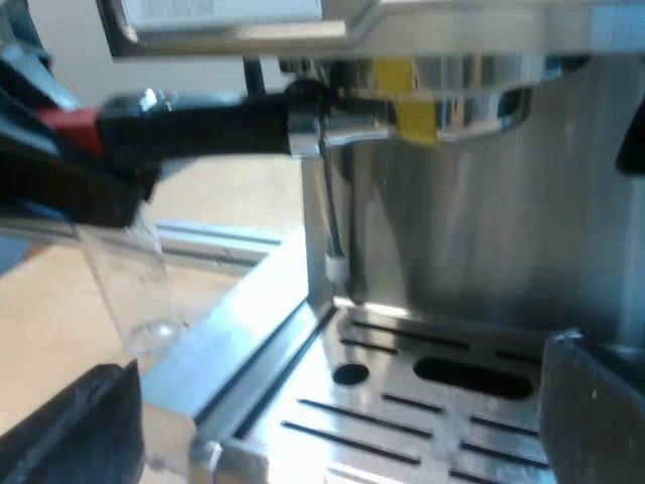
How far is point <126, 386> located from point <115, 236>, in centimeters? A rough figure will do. The distance is about 31 cm.
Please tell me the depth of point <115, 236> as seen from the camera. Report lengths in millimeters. Estimated at 387 mm.
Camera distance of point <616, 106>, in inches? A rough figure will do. Roughly 10 in.
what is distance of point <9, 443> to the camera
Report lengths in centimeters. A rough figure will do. About 7 cm from the camera.
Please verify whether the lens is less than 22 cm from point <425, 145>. nope
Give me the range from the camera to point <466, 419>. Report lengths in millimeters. Looks like 270 mm.
